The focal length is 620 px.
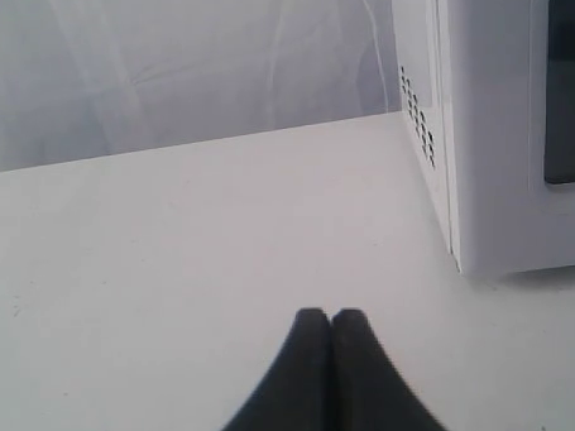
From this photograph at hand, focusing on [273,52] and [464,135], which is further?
[273,52]

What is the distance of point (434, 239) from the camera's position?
42.3 centimetres

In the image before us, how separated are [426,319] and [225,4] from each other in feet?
1.205

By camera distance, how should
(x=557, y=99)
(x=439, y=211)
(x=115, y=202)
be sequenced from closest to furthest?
1. (x=557, y=99)
2. (x=439, y=211)
3. (x=115, y=202)

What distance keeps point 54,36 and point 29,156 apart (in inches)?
6.34

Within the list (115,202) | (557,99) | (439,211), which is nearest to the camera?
(557,99)

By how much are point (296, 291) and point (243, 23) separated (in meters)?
0.305

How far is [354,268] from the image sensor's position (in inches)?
16.54

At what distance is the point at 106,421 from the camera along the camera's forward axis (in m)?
0.380

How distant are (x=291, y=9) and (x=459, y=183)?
0.333 m

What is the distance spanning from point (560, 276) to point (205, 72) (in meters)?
0.407

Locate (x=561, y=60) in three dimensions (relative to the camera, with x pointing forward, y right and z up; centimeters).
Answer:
(26.8, 12.1, 6.9)

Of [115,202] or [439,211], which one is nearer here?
[439,211]

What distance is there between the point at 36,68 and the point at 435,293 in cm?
47.9

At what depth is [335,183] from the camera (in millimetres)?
501

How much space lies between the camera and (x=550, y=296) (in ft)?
1.210

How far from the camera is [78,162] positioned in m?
0.628

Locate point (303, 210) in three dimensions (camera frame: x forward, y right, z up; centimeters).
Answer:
(48.2, 1.3, 0.4)

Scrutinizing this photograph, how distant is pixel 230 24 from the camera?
0.603 meters

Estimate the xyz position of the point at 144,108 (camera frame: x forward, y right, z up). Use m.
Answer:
(0.673, -0.153, 0.115)

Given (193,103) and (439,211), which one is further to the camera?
(193,103)

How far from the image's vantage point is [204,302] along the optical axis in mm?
428

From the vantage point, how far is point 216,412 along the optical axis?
0.366 metres
